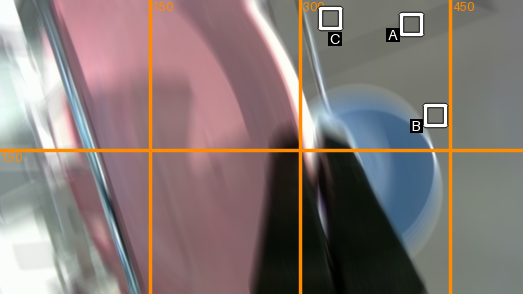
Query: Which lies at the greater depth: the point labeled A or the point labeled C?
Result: The point labeled C.
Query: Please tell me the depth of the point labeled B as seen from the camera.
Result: 329mm.
